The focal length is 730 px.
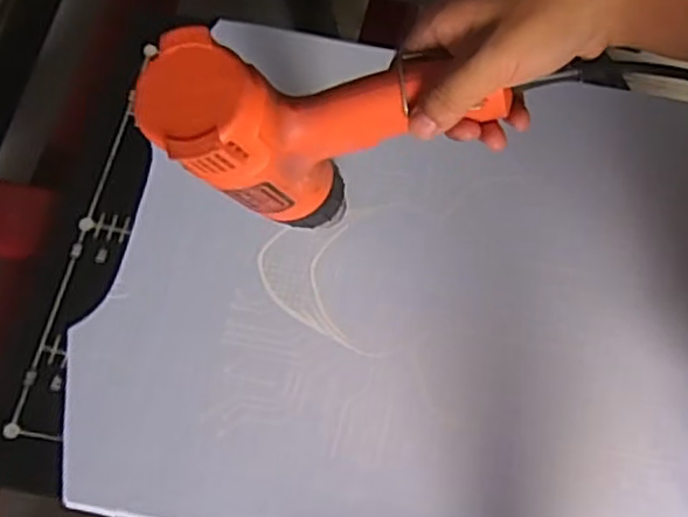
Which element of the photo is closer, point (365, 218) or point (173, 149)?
point (173, 149)

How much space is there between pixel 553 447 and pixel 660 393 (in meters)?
0.091

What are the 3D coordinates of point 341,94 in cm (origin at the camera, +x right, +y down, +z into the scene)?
(0.1, -8.8, 40.2)

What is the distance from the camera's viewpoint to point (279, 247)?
0.590 meters

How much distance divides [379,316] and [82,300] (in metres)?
0.224

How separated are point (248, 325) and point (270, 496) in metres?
0.127

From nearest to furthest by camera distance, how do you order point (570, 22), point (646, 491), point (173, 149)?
point (570, 22)
point (173, 149)
point (646, 491)

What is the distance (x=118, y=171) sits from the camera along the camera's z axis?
0.629 meters

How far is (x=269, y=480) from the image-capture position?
539 millimetres

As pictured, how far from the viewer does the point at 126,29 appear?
69.9 cm

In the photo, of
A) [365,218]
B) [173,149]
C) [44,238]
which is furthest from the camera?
[44,238]

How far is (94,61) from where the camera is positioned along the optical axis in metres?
0.701

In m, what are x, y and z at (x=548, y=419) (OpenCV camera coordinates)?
(0.154, 0.122, 0.531)

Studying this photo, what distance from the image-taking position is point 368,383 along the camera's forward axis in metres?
0.557

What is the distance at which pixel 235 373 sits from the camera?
56.9cm

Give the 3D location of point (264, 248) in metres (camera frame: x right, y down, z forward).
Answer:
(-0.058, -0.007, 0.592)

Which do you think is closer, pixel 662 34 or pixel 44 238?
pixel 662 34

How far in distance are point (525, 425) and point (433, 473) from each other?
76 millimetres

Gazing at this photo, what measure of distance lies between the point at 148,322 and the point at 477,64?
347 mm

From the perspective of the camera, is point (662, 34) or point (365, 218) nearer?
point (662, 34)

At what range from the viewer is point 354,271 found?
576 mm

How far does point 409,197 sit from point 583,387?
0.668 feet

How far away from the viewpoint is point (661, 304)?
53.8 cm
